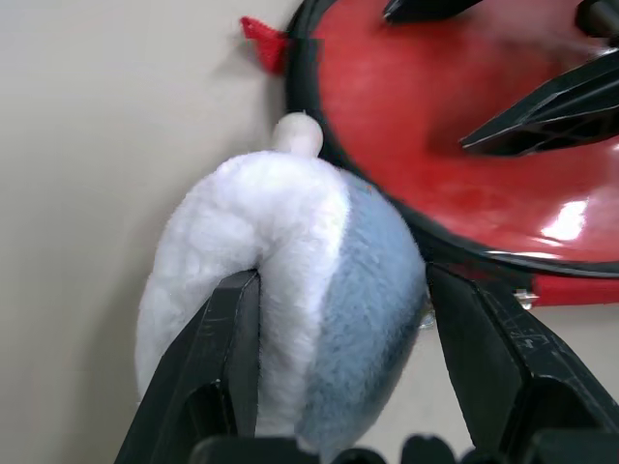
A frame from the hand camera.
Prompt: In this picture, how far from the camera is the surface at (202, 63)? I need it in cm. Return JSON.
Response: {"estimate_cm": 15.6}

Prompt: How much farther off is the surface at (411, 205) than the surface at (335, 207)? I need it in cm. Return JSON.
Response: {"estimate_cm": 4.0}

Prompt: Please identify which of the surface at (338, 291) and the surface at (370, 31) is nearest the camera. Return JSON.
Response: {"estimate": "surface at (338, 291)"}

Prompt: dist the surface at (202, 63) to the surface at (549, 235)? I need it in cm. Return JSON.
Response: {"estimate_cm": 14.5}

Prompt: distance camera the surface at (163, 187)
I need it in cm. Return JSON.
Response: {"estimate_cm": 13.7}

